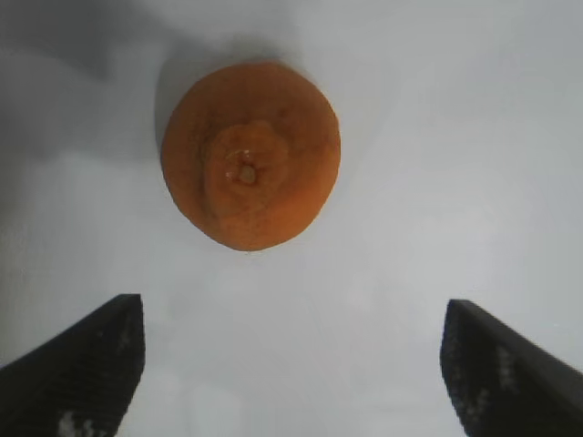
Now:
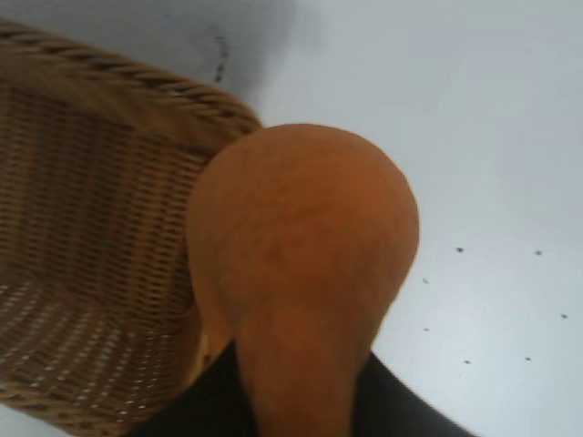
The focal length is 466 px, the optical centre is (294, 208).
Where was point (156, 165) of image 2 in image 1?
out of view
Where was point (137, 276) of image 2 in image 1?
out of view
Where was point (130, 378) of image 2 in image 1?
out of view
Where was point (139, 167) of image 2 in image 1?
out of view
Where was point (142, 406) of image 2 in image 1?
out of view
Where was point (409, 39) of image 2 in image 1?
out of view
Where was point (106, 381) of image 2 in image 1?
out of view
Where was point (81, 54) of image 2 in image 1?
out of view
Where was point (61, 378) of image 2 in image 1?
out of view
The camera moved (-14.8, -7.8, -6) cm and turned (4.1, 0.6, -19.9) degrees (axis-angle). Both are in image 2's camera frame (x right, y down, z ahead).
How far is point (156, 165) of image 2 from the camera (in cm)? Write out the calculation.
Same point in image 1: out of view, so can't triangulate
Depth by eye ≈ 29.4 cm
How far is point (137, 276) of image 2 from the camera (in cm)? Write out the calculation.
Same point in image 1: out of view, so can't triangulate
Depth by eye ≈ 30.6 cm
